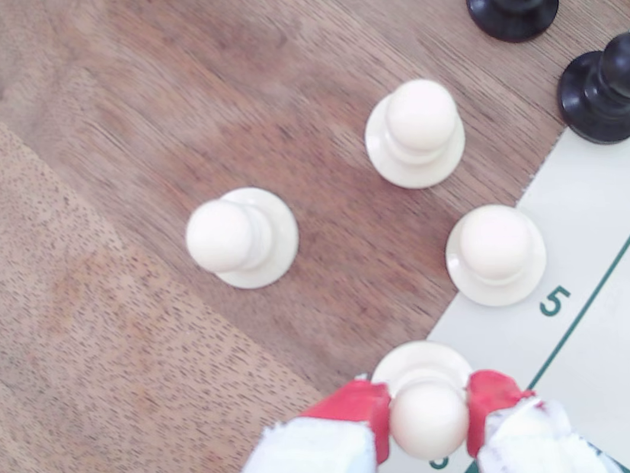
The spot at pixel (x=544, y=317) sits 13.5 cm from the camera.
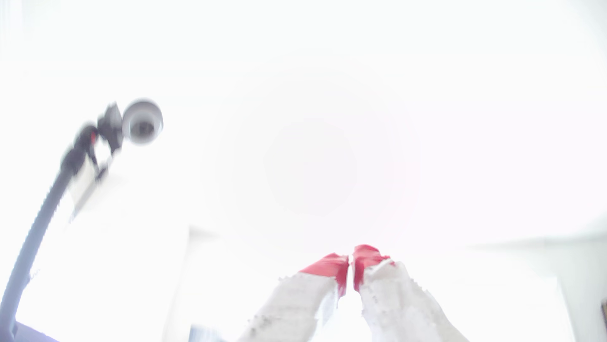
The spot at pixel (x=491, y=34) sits 42.5 cm from the camera.
